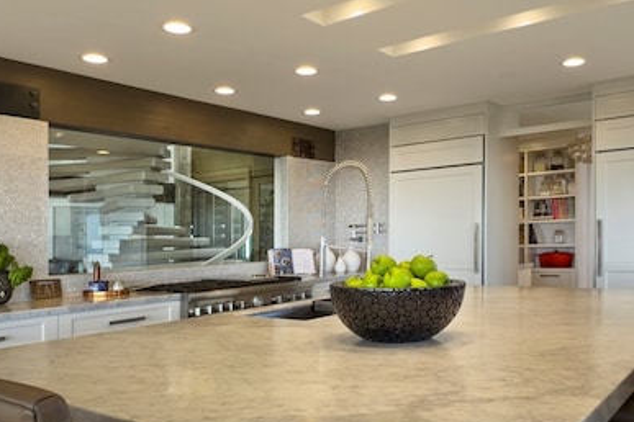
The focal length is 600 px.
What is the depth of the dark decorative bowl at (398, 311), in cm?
152.1
